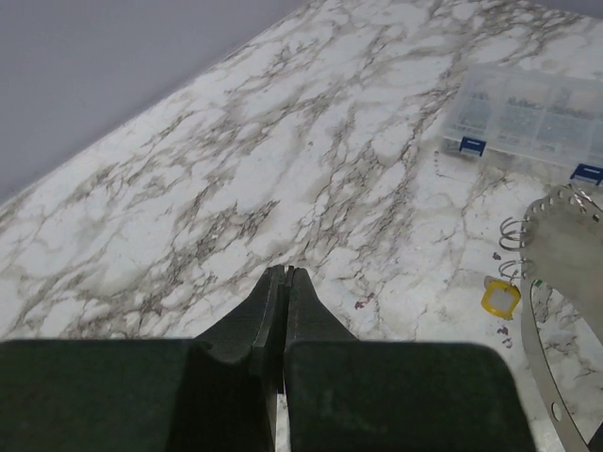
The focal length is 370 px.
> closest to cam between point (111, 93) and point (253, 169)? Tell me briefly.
Point (253, 169) is the nearer one.
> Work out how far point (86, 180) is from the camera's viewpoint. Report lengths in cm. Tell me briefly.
Its depth is about 55.7 centimetres.
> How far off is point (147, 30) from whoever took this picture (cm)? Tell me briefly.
About 57.2 centimetres.
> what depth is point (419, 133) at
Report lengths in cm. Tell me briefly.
49.4 centimetres.
